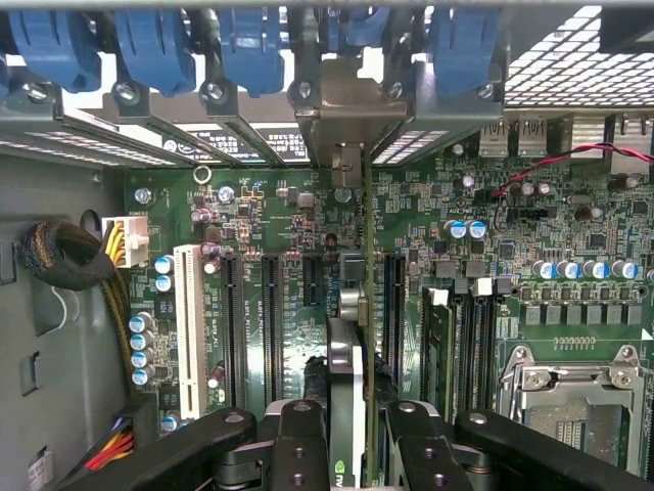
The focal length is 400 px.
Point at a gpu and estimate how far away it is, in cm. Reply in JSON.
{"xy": [347, 358], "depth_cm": 13.5}
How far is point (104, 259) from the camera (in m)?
0.164
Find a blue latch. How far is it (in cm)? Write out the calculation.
Pixel: (153, 46)
Edges: (122, 57), (189, 43)
Size in pixels = √((189 - 122)² + (57 - 43)²) = 68 px
Actual size ≈ 1.3 cm
Depth = focal length · actual size / size in pixels = 400 · 1.3 / 68 = 7.6 cm
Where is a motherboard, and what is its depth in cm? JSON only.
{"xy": [573, 206], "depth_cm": 20.1}
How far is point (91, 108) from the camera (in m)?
0.097
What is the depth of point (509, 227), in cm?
20.2
